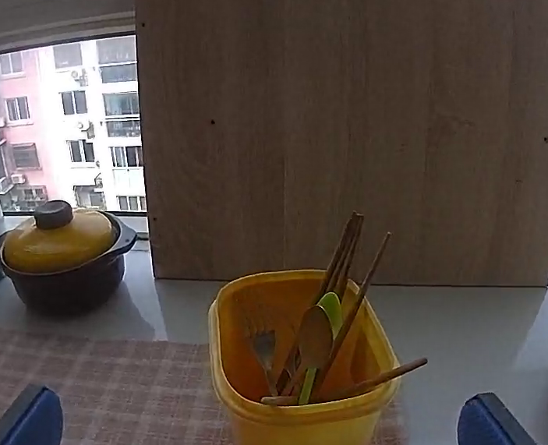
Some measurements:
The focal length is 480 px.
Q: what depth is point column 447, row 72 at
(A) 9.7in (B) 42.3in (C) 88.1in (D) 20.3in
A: D
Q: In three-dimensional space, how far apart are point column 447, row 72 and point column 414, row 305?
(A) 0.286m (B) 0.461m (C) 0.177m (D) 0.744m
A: A
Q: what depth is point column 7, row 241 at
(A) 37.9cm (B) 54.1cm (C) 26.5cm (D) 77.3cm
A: B
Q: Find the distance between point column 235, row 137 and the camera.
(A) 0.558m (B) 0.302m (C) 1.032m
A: A
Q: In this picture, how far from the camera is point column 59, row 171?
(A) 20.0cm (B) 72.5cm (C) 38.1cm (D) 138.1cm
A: B
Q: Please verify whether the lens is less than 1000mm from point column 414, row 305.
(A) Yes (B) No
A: A
